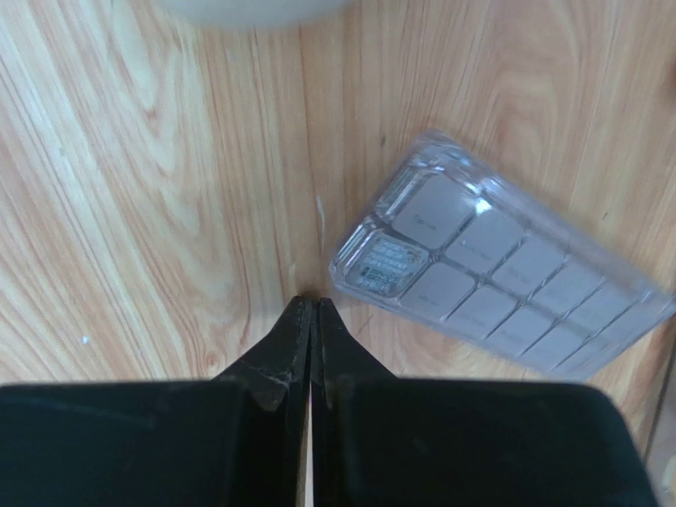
The gap from the gripper tips to the grey-brown gridded palette at (501,285) is around 6.2 cm.
